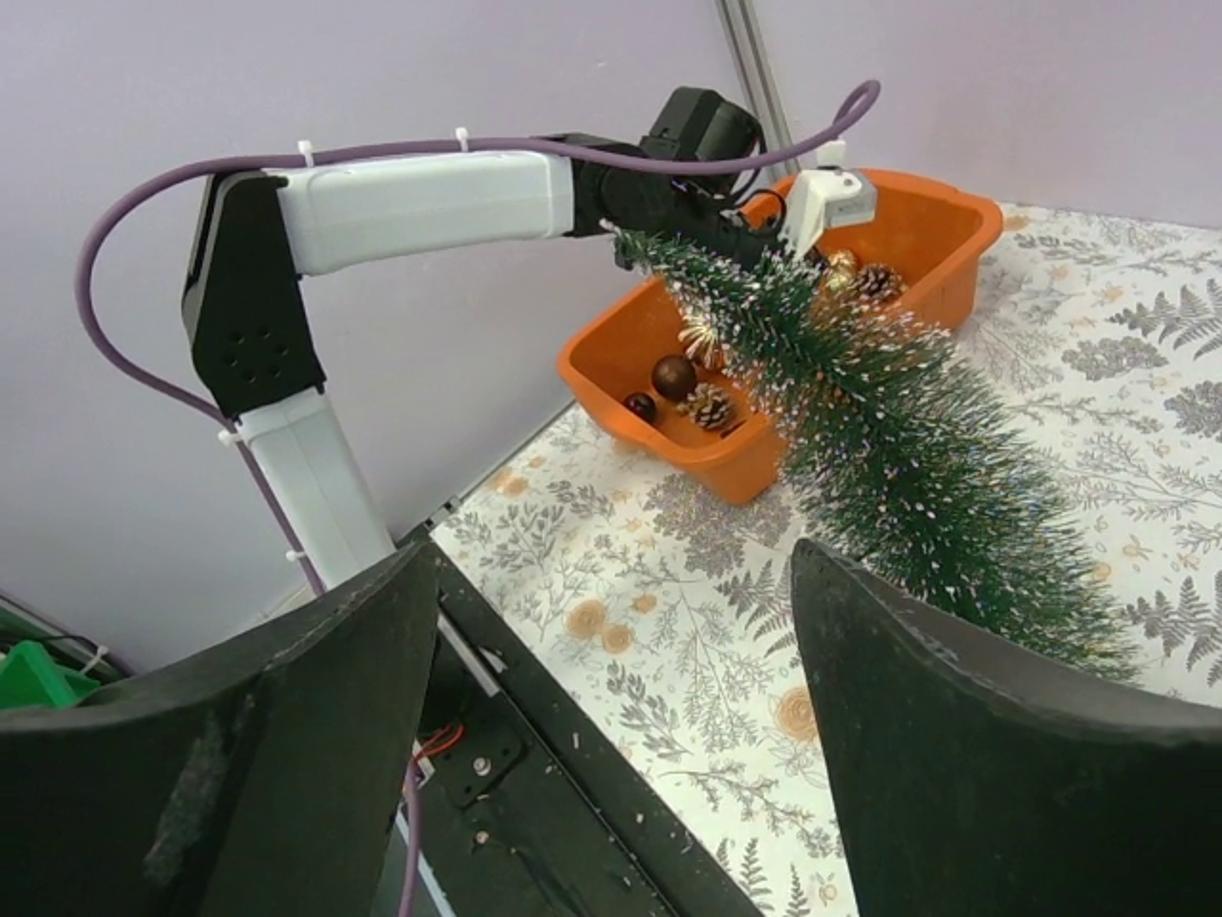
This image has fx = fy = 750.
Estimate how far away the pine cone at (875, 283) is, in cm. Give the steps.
Actual size ≈ 4.9 cm
Endpoints: (854, 283), (904, 283)
Size in the image = 904 - 854 = 50 px
Depth = focal length · actual size / size in the image = 750 · 4.9 / 50 = 73.5 cm
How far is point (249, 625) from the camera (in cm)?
86.2
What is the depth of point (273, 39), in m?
0.661
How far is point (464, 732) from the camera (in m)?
0.633
